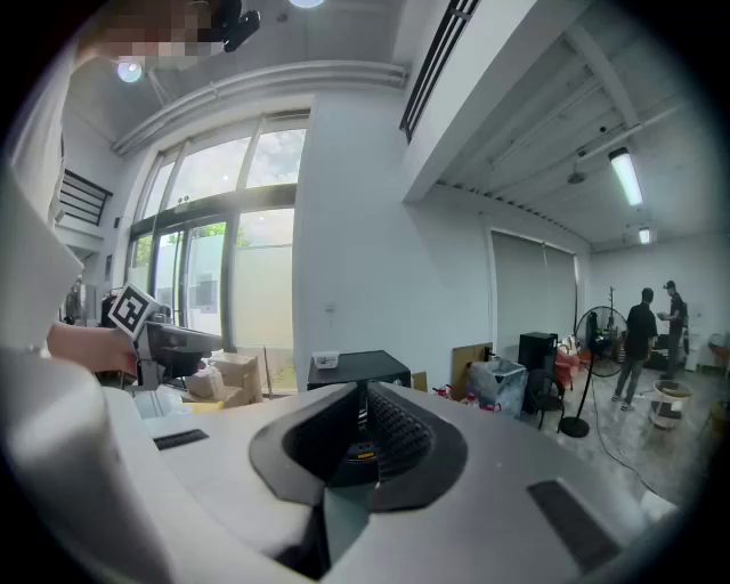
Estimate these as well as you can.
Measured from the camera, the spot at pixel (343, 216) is 1.8 m away.
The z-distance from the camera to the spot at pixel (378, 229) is 1.8 m.
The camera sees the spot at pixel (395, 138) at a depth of 1.9 m.
